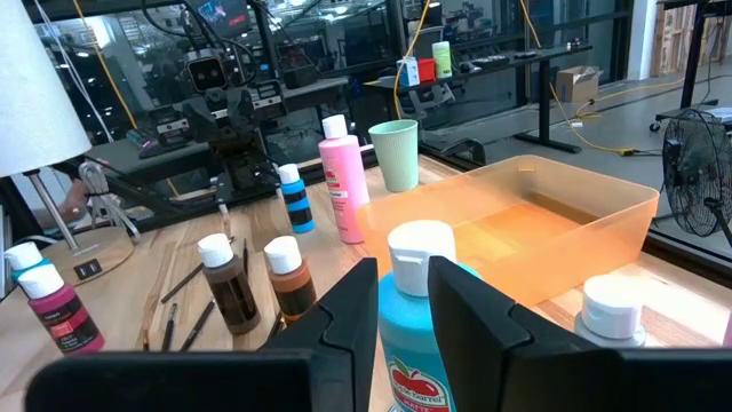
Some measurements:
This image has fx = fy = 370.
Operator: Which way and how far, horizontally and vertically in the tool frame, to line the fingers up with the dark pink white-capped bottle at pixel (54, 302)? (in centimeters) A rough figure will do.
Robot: left 31 cm, then down 15 cm
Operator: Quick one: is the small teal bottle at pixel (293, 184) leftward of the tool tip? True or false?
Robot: true
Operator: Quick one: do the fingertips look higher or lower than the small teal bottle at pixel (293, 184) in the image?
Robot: lower
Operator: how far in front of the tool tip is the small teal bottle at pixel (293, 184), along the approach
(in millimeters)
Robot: around 404 mm
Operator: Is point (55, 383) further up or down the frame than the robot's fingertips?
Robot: down
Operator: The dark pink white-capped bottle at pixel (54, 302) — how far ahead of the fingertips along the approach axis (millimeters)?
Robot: around 196 mm
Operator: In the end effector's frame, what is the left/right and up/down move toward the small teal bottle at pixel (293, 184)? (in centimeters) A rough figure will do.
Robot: left 12 cm, then down 10 cm
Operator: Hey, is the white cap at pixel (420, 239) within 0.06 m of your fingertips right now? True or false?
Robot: true
